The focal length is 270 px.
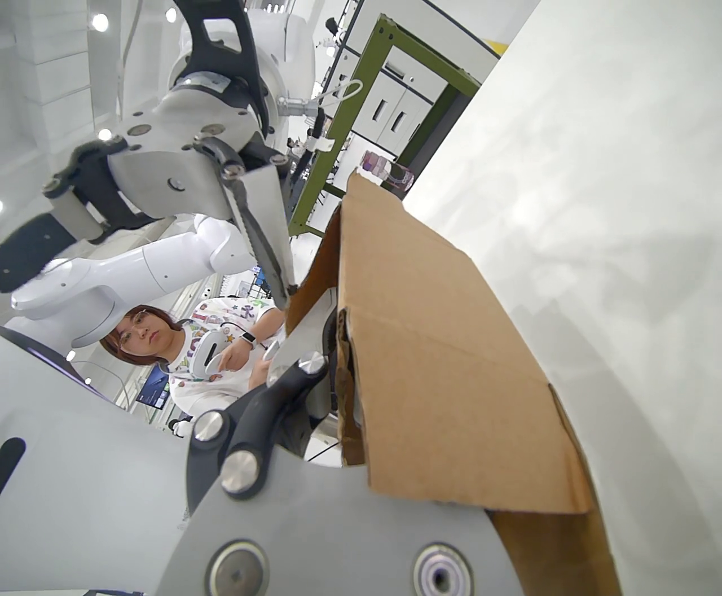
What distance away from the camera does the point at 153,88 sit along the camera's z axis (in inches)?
166.97

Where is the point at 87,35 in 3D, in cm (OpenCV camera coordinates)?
(-344.3, -319.8, 294.7)

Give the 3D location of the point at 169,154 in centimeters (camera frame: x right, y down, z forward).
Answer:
(-8.3, -5.8, 11.6)

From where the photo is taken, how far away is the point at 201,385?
0.83 metres

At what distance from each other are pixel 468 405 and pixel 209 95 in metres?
0.19

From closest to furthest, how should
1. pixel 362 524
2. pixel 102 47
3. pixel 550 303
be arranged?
pixel 362 524 < pixel 550 303 < pixel 102 47

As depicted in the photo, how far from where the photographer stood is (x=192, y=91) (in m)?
0.14

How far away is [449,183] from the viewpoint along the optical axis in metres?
0.38

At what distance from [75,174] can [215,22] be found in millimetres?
111

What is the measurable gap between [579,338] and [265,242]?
0.666ft

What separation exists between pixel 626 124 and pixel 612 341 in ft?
0.52

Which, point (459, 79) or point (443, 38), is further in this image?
point (443, 38)

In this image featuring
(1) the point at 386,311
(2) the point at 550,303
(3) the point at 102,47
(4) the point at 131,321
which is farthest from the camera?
(3) the point at 102,47

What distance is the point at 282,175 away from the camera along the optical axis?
0.418 ft

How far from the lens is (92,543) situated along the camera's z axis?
0.26 metres

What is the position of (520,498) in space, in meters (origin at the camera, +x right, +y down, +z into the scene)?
(0.037, 0.048, 0.055)

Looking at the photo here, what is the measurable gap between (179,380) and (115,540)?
0.61 metres

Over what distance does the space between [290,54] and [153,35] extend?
19.431ft

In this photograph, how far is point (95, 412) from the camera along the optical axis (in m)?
0.33

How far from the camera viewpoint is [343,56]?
122.9 centimetres

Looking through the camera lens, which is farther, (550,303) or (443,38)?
(443,38)

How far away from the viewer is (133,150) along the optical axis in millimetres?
118
